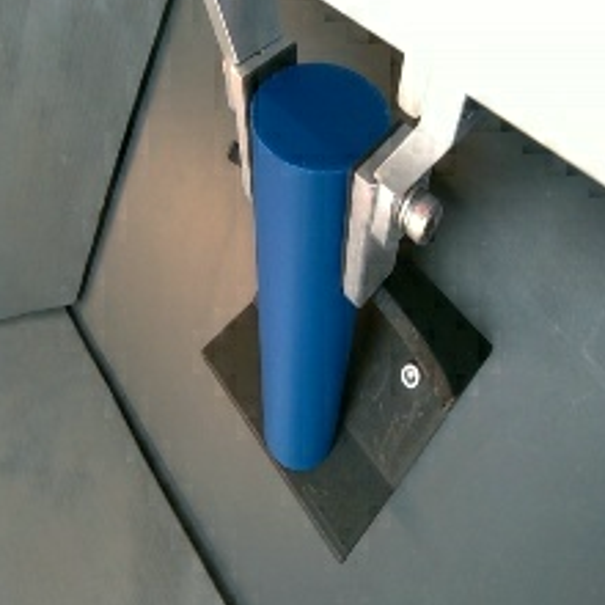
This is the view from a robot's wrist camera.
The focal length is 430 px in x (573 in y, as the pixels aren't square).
Input: From the camera, how far is the point at 86,298? A rough figure will do. Use a full sentence.
Output: The camera sees the point at 86,298 at a depth of 39 cm.
Input: From the camera, how far is the point at 353,504? A rough figure will do. Use a full sentence.
Output: The point at 353,504 sits 23 cm from the camera.
Input: How far into the scene is the point at 15,97, counting from the camera? A rough figure will do. Use a full sentence.
Output: The camera depth at the point at 15,97 is 31 cm.
Input: Could you check which is nearer to the camera, the point at 262,103 or the point at 182,6? Use a full sentence.
Output: For the point at 262,103 versus the point at 182,6, closer to the camera is the point at 262,103.
Input: The point at 534,551 — depth? A rough figure will do. Use a full sentence.
Output: From the viewpoint of this photo, the point at 534,551 is 20 cm away.
Input: Work out how far the point at 251,400 is from the camera's viewpoint. A rough figure will do. Use a full sentence.
Output: The camera sees the point at 251,400 at a depth of 25 cm.
Input: Between the point at 534,551 and the point at 86,298, how far is it? A rough figure will do. Use a full sentence.
Output: As the crow flies, the point at 86,298 to the point at 534,551 is 37 cm.
